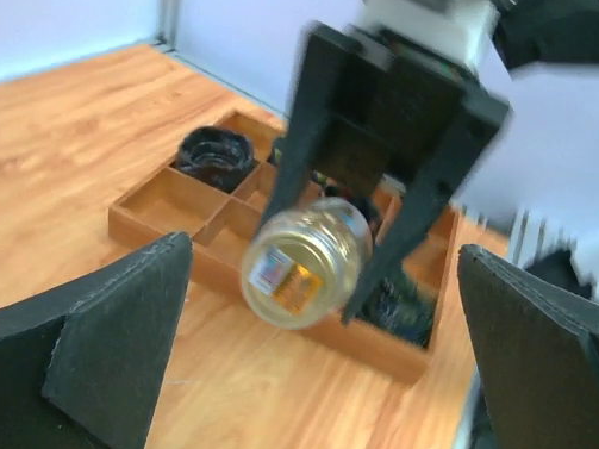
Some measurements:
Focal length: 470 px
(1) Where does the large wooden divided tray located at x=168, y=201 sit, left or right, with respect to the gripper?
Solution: Left.
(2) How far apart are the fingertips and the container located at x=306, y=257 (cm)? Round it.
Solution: 3 cm.
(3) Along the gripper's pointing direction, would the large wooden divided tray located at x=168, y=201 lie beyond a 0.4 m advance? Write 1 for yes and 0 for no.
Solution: 0
